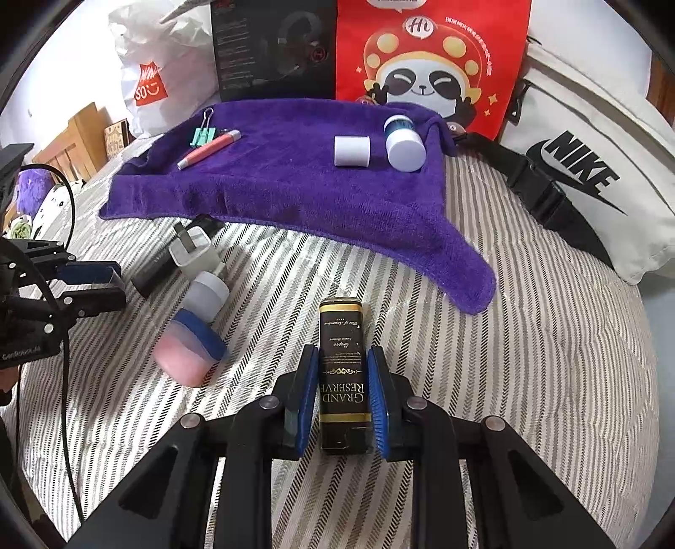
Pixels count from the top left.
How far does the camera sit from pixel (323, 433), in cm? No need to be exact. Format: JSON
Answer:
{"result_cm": 9}
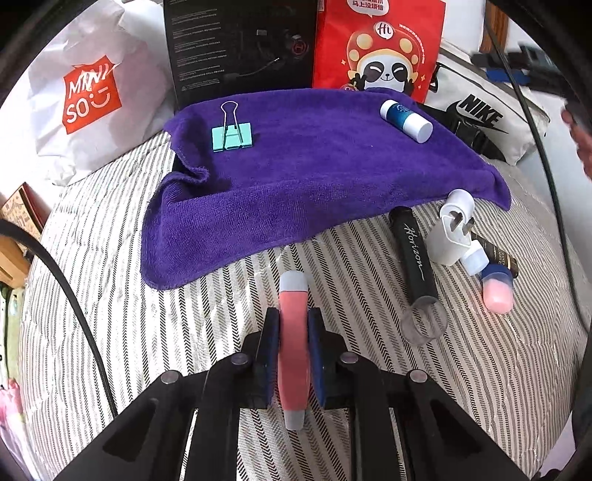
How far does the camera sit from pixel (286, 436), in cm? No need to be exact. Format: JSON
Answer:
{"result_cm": 9}
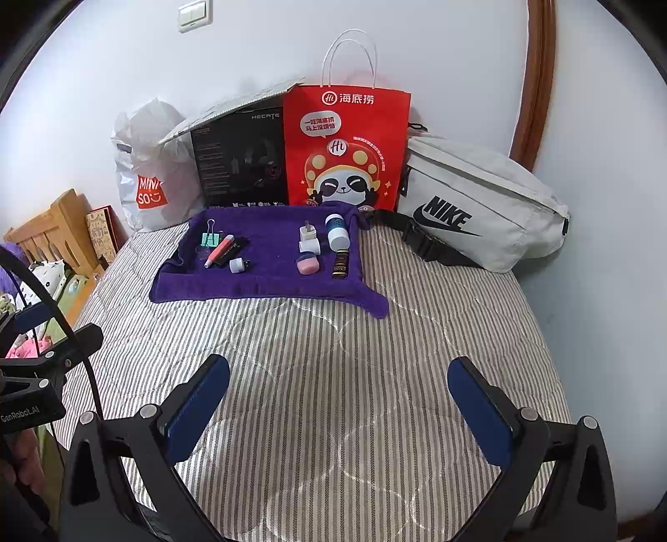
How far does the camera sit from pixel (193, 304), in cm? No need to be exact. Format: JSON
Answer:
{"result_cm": 36}
